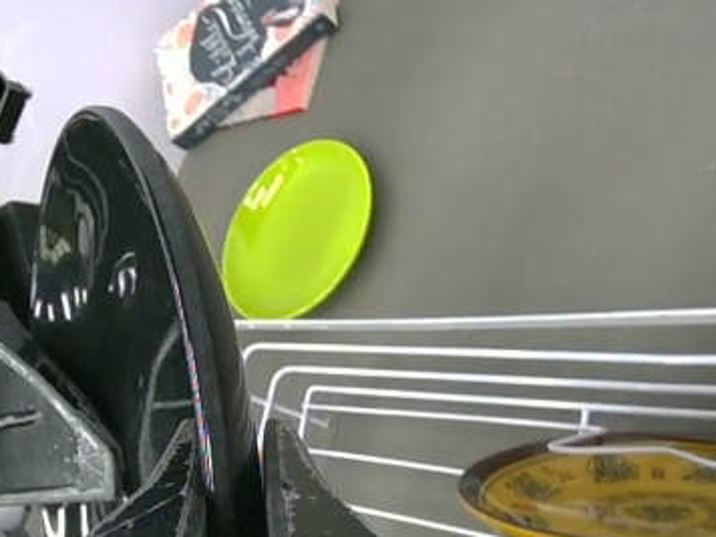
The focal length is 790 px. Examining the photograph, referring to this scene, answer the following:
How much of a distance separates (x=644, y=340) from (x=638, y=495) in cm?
11.1

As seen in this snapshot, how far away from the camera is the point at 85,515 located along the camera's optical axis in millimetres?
195

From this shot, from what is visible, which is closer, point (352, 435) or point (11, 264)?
point (11, 264)

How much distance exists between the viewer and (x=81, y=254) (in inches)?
7.42

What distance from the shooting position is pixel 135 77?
818 millimetres

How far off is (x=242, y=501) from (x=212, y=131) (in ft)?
2.25

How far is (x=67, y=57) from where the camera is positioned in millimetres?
763

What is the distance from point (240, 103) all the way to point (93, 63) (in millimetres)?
172

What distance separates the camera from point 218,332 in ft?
0.39

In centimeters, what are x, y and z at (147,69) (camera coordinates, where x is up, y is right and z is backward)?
(20.9, -22.2, -82.5)

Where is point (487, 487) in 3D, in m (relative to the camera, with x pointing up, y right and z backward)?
(-0.092, 0.054, -0.334)

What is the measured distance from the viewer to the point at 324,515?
0.09 m

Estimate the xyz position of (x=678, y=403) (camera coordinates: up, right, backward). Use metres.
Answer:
(-0.066, 0.154, -0.397)

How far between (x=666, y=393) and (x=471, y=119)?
0.776ft

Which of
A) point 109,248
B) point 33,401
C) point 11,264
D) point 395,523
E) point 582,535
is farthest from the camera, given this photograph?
point 395,523

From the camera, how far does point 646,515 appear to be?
0.983ft

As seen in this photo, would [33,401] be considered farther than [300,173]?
No

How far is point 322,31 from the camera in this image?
69.1cm

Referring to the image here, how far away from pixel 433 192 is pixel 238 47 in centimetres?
28.7

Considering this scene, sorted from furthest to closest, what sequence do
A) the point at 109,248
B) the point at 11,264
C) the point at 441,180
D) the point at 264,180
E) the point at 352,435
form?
the point at 264,180 → the point at 441,180 → the point at 352,435 → the point at 11,264 → the point at 109,248

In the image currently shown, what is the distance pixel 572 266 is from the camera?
463mm

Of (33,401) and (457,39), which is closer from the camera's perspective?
(33,401)

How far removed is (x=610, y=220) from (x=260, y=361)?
270 millimetres
